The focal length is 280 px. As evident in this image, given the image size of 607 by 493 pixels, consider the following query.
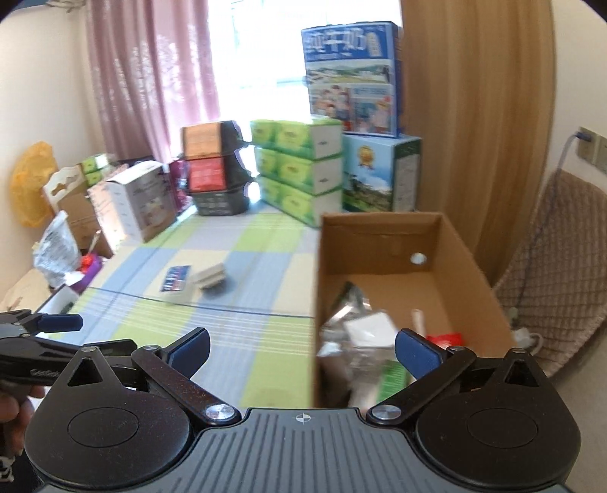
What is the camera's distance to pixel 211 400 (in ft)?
0.198

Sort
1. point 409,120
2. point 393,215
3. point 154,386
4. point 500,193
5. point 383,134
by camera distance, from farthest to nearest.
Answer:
1. point 500,193
2. point 409,120
3. point 383,134
4. point 393,215
5. point 154,386

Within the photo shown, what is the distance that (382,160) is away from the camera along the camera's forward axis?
0.568m

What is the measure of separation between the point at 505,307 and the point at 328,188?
26.97 inches

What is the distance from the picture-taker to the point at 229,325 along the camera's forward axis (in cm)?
46.0

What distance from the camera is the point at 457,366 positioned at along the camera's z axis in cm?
7.5

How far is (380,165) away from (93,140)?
218.4 cm

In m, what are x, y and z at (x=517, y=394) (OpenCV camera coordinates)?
(0.057, 0.035, 0.053)

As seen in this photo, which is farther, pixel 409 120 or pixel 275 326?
pixel 409 120

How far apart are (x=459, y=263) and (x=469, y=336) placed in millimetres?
109

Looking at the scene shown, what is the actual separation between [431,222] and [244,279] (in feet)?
1.184

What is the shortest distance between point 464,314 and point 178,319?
47.1 centimetres

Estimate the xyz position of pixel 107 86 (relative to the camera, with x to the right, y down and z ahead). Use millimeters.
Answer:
(-1355, -1224, 1335)

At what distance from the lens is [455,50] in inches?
19.32

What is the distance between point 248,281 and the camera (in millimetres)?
544

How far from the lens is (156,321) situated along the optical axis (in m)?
0.472

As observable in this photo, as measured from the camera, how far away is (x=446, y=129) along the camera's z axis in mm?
630

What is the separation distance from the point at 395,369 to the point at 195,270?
455 mm

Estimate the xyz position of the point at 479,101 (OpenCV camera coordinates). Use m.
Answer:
(0.473, -0.430, 0.560)

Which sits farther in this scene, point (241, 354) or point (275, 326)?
point (275, 326)

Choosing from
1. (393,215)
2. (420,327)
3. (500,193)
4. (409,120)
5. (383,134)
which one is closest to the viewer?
(420,327)

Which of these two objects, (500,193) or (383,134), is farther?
(500,193)

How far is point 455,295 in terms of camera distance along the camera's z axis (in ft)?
1.280
